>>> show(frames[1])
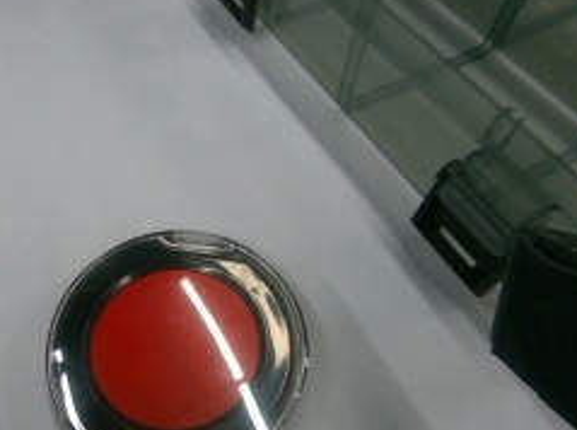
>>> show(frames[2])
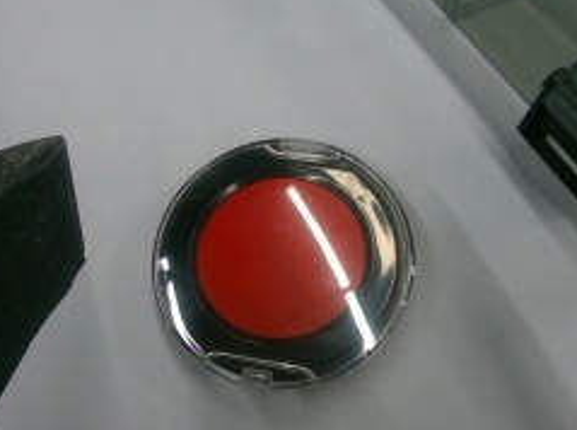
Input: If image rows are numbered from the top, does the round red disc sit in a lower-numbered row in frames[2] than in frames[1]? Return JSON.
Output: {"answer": "yes"}
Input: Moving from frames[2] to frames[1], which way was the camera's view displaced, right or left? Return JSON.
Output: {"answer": "right"}
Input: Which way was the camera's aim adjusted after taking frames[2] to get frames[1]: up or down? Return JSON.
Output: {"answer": "up"}
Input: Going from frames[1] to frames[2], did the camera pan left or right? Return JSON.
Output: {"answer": "left"}
